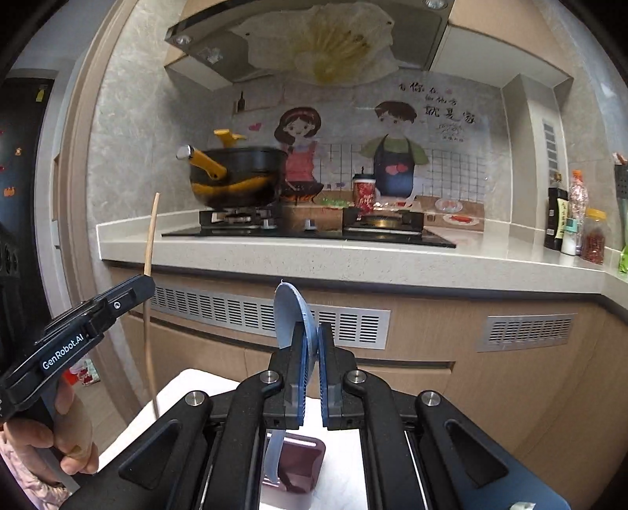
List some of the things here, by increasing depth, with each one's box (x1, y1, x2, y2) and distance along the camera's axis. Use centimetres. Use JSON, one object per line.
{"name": "black yellow cooking pot", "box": [177, 130, 287, 210], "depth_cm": 56.5}
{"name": "black gas stove", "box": [162, 208, 456, 248], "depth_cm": 56.7}
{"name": "spice jar", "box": [352, 173, 376, 215], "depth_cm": 80.2}

